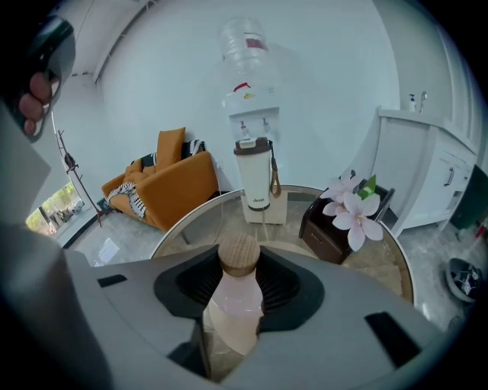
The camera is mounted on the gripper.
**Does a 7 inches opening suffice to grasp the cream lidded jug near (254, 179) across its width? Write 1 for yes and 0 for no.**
1

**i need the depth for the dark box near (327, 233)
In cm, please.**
It's 15.0 centimetres away.

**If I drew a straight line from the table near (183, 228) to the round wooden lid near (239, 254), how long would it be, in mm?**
They're about 311 millimetres apart.

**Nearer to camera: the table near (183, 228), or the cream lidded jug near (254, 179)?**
Should be the cream lidded jug.

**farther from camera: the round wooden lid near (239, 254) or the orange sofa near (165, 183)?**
I'd go with the orange sofa.

